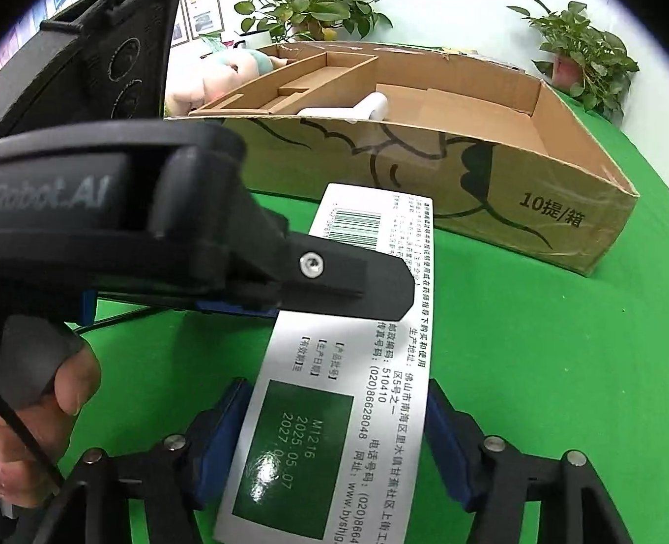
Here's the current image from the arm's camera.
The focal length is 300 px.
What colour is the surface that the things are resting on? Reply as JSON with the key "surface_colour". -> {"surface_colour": "green"}
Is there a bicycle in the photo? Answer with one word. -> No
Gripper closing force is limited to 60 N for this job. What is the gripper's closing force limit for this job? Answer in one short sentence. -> The closing force limit is 60 N.
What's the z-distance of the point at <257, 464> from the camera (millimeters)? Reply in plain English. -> It's roughly 80 millimeters from the lens.
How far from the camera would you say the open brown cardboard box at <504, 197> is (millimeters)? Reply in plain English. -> Roughly 156 millimeters.
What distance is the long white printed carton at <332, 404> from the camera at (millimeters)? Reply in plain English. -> Estimated at 92 millimeters.
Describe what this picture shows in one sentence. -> A black gripper holds a long white carton with printed Chinese text over a green surface, with an open cardboard box and potted plants behind it.
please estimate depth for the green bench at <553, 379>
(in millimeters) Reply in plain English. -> The depth is 123 millimeters.
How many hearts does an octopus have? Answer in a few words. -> Three hearts
